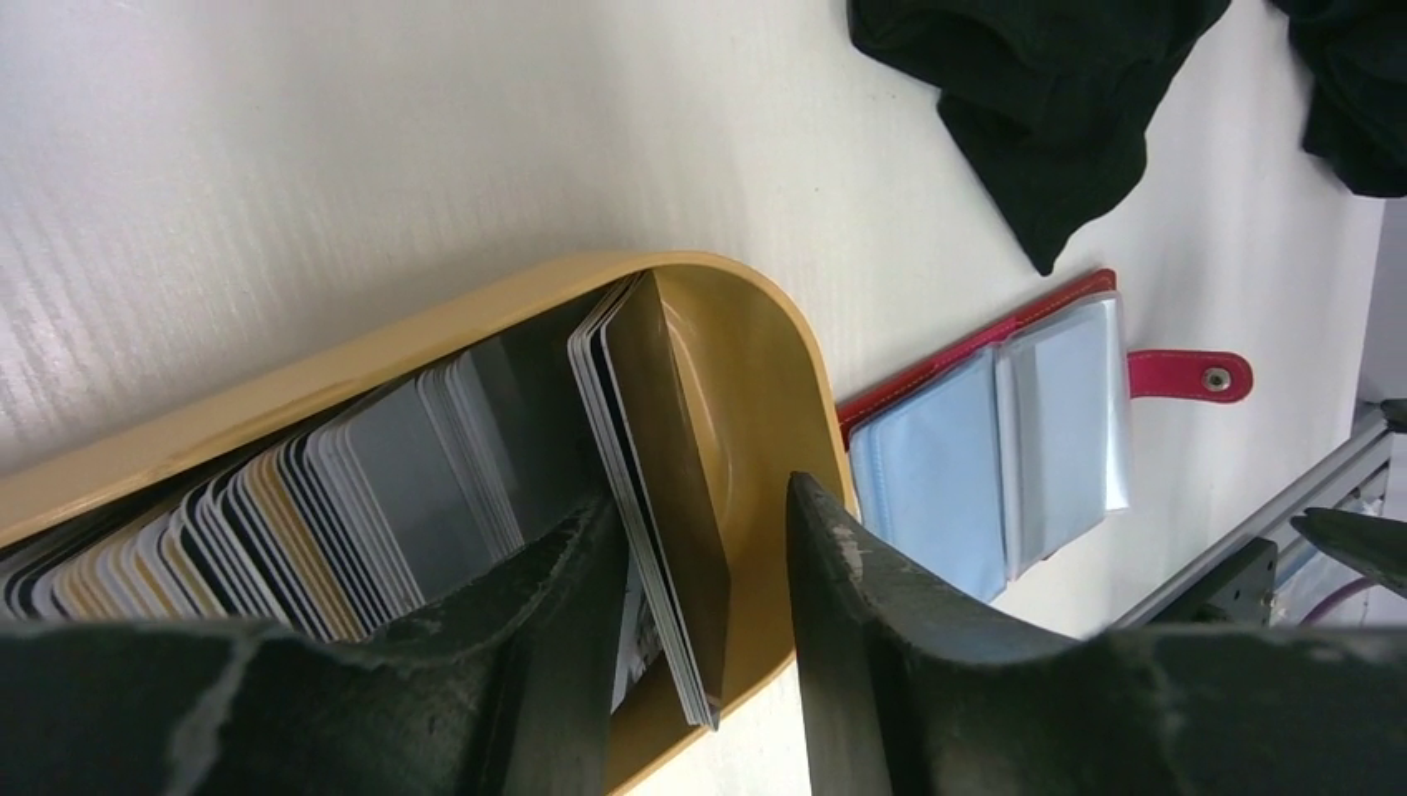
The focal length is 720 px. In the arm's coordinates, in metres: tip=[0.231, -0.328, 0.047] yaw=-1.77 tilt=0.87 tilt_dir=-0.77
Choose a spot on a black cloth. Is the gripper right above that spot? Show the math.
Black cloth: pixel (1052, 70)
Spot straight below the gripper: (689, 482)
Gap right in the image ≈ 0.132 m
Gap up in the image ≈ 0.103 m
Image right, in the arm's axes = (cos(yaw), sin(yaw)) = (cos(-1.77), sin(-1.77)) = (-0.198, -0.980)
Image up, in the arm's axes = (-sin(yaw), cos(yaw)) = (0.980, -0.198)
Move = gap right · image right + gap up · image up = 0.132 · (-0.198, -0.980) + 0.103 · (0.980, -0.198) = (0.075, -0.150) m
Goal = tip + move = (0.231, -0.328) + (0.075, -0.150) = (0.306, -0.478) m
Length of the move = √(0.075² + (-0.150)²) = 0.168 m
Lined up (within 0.02 m)? 0.168 ≥ 0.02, so no
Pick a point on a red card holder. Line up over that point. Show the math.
Red card holder: pixel (1170, 373)
Spot straight below the gripper: (689, 482)
Gap right in the image ≈ 0.235 m
Gap up in the image ≈ 0.003 m
Image right, in the arm's axes = (cos(yaw), sin(yaw)) = (cos(-1.77), sin(-1.77)) = (-0.198, -0.980)
Image up, in the arm's axes = (-sin(yaw), cos(yaw)) = (0.980, -0.198)
Move = gap right · image right + gap up · image up = 0.235 · (-0.198, -0.980) + 0.003 · (0.980, -0.198) = (-0.044, -0.231) m
Goal = tip + move = (0.231, -0.328) + (-0.044, -0.231) = (0.187, -0.559) m
Length of the move = √((-0.044)² + (-0.231)²) = 0.235 m
Lined up before moving (within 0.02 m)? 0.235 ≥ 0.02, so no
